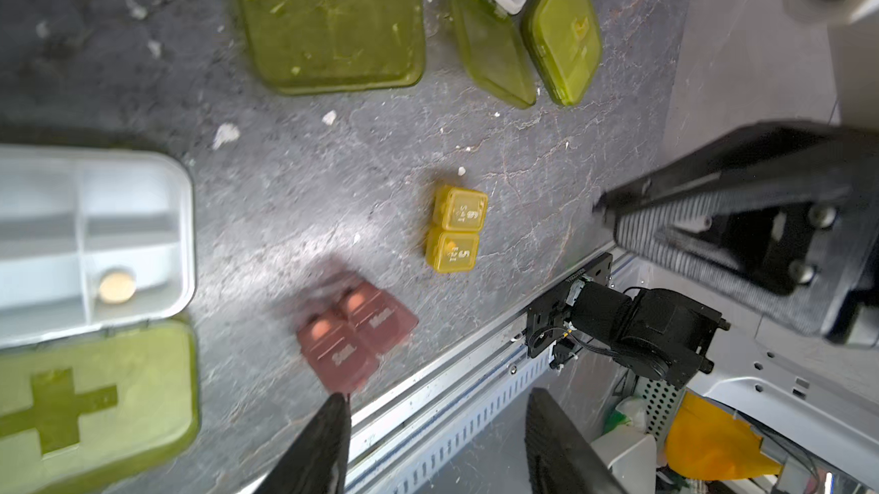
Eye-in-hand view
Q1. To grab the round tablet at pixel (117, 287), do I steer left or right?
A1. left

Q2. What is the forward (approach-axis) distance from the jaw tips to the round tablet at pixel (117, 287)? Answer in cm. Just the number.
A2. 4.7

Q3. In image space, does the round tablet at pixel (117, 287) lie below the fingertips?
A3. no

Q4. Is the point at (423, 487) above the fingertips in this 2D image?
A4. no

